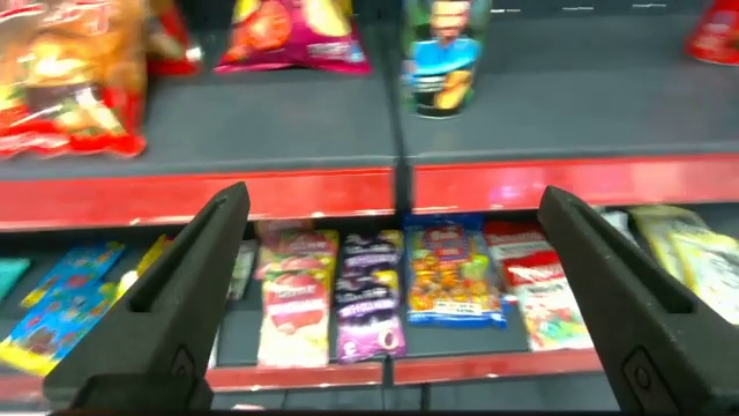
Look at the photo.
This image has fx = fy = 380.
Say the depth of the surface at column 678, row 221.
Approximately 792 mm.
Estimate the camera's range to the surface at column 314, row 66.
425 mm.
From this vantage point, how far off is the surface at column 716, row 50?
That's 424 mm.
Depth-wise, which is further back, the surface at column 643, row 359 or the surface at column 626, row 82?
the surface at column 626, row 82
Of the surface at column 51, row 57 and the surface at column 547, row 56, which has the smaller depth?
The surface at column 51, row 57, it seems.
